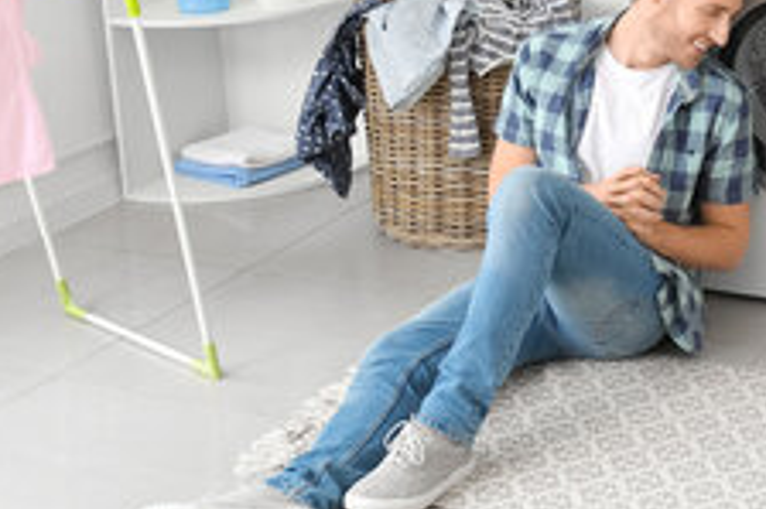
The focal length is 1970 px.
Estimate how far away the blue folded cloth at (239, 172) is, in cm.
443.8
